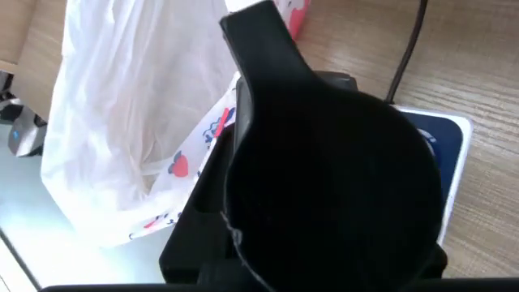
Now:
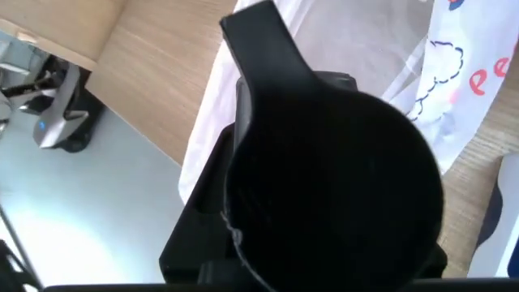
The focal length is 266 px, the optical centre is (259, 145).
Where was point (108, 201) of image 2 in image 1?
hidden
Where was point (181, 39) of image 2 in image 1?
hidden
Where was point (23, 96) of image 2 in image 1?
out of view
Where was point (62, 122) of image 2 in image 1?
[34, 129]
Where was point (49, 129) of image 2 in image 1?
[22, 137]
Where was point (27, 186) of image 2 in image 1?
[15, 195]
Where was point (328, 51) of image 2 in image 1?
[195, 32]
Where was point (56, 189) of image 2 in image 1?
[43, 195]
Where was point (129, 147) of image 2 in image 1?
hidden
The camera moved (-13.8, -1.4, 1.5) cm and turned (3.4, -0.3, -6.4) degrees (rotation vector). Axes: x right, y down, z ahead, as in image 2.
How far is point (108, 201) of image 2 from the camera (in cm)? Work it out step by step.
In image 1: hidden, so can't triangulate
Depth ~ 154.6 cm
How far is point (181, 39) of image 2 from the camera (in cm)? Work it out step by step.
In image 1: hidden, so can't triangulate
Depth ~ 43.3 cm
